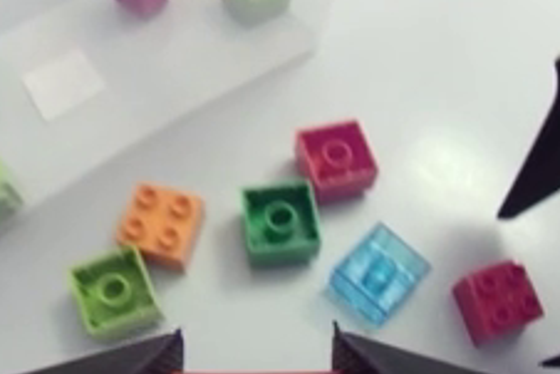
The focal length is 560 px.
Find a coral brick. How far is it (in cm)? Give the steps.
Location: (162, 224)
Endpoints: (127, 213), (197, 237)
Span in pixels = sqrt((197 - 127)^2 + (237 - 213)^2) = 74 px
Real span ≈ 3.4 cm
Distance from the camera = focal length * real span / span in pixels = 560 * 3.4 / 74 = 25.7 cm
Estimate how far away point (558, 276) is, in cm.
25.6
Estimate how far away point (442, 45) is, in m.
0.32
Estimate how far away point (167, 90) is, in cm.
25.9
